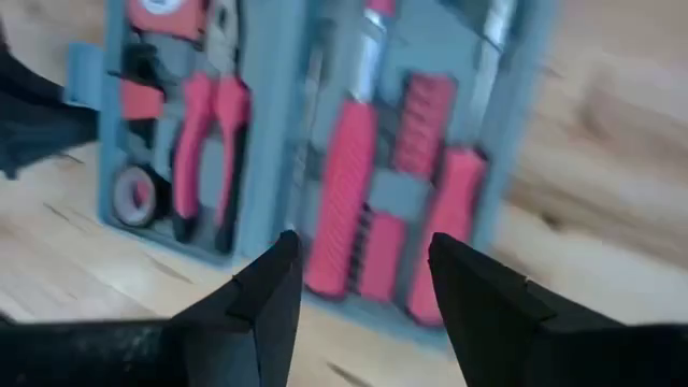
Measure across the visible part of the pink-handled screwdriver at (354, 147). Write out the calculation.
True size ≈ 2.4 cm
Edge pixels: (331, 142), (373, 151)
Apparent size = √((373 − 331)² + (151 − 142)²) = 43 px
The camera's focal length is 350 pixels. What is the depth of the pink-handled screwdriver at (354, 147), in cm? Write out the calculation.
Distance from the camera = focal length × true size ÷ apparent size = 350 × 2.4 ÷ 43 = 19.5 cm
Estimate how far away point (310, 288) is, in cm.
21.1
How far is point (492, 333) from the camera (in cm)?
7.4
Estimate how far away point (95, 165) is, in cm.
26.3
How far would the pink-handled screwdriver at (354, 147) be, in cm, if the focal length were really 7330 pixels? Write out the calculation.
Distance from the camera = focal length × true size ÷ apparent size = 7330 × 2.4 ÷ 43 = 409.1 cm
